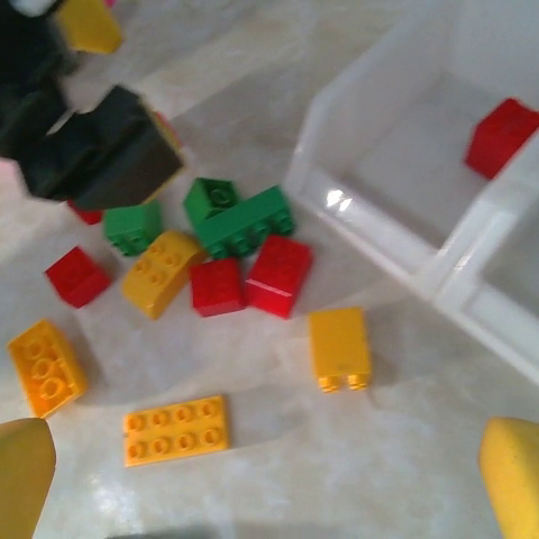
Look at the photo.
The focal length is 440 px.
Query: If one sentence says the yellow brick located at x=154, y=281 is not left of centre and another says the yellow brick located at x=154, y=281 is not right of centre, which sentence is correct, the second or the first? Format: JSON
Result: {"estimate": "the second"}
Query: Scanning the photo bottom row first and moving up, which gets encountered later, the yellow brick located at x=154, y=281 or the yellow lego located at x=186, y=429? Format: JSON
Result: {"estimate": "the yellow brick"}
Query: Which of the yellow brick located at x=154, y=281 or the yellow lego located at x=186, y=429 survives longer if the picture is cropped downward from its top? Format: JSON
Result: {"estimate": "the yellow lego"}
